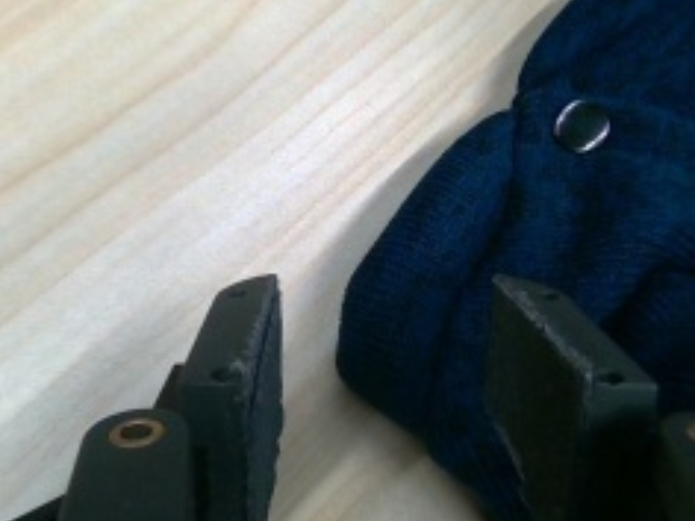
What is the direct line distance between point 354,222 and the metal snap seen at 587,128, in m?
0.06 metres
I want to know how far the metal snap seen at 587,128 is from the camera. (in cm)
15 centimetres
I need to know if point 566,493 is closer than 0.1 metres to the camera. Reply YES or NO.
YES
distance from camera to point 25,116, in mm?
152 millimetres
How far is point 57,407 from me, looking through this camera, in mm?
129 millimetres
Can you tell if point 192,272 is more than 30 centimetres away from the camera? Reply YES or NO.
NO
